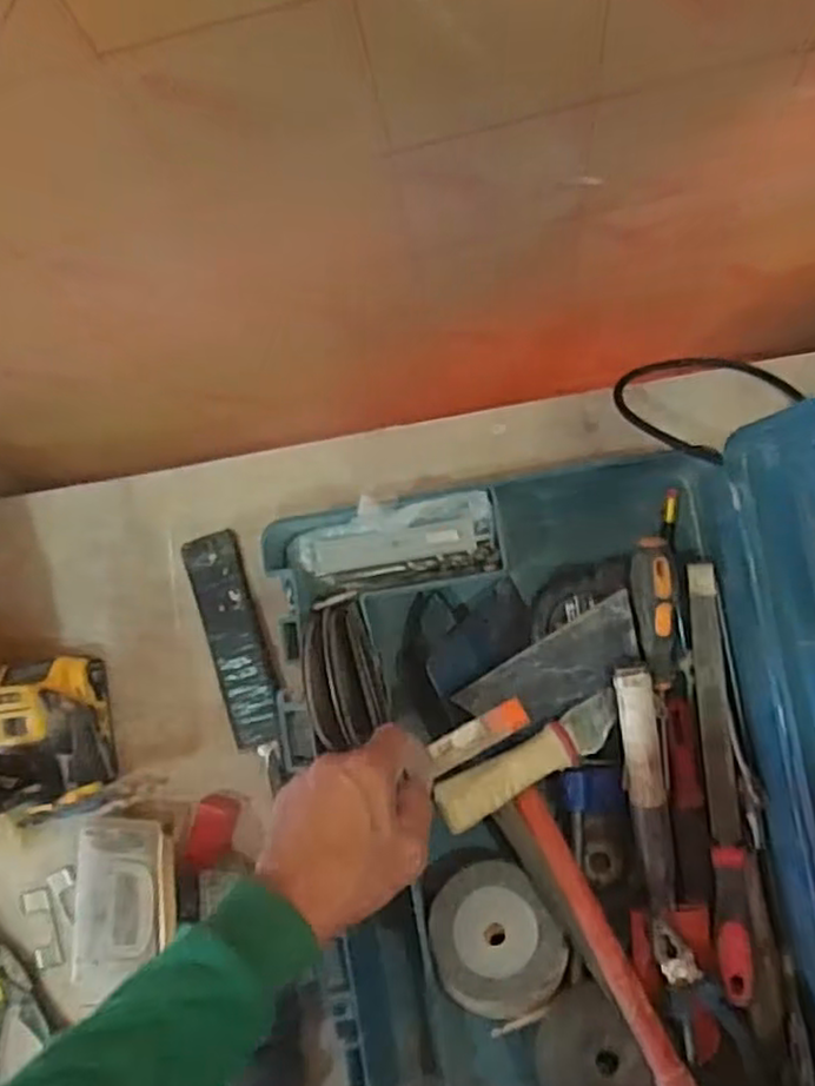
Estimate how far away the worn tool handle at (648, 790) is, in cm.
58.4
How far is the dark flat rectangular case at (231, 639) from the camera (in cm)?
67.6
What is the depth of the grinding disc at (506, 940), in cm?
62.0
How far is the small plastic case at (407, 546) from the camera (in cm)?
60.3
